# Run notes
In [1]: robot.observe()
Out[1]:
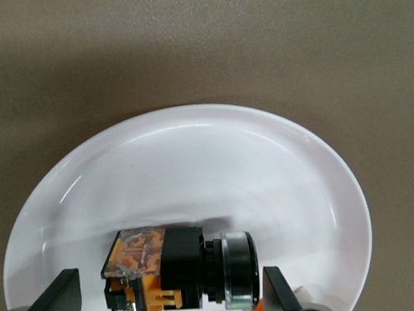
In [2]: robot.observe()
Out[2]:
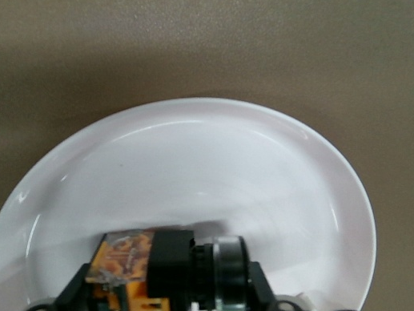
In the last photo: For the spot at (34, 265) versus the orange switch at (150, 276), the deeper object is the spot at (34, 265).
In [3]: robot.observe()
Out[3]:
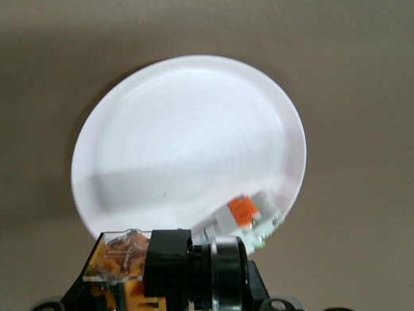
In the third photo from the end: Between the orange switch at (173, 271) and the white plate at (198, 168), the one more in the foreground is the orange switch.
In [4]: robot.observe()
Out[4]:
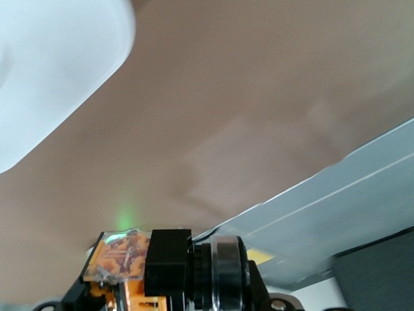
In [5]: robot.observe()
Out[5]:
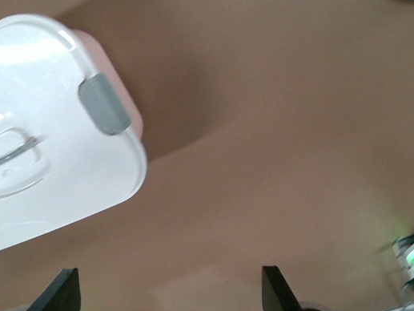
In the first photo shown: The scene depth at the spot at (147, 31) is 130 mm.
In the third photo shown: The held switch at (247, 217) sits 253 mm from the camera.
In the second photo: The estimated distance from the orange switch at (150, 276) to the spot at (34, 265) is 63 mm.
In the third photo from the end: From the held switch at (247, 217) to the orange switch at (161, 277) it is 144 mm.
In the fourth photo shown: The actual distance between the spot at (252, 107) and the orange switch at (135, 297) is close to 505 mm.
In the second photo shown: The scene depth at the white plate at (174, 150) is 137 mm.
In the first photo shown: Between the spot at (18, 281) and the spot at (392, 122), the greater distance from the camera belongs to the spot at (392, 122).
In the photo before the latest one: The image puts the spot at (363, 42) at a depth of 520 mm.
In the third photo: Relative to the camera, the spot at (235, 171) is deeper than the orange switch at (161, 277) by 148 mm.
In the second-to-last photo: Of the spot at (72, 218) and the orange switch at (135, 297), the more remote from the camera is the spot at (72, 218).
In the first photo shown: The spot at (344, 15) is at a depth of 145 mm.
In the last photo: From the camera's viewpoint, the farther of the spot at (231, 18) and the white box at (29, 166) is the spot at (231, 18).
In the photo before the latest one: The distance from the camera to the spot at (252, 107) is 588 mm.
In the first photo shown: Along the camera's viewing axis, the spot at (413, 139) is 175 mm out.
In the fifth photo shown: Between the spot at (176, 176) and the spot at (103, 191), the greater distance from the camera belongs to the spot at (176, 176).
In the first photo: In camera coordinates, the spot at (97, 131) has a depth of 140 mm.
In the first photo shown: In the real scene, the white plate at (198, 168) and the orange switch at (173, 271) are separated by 49 mm, point to point.
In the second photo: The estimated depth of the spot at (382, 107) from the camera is 156 mm.
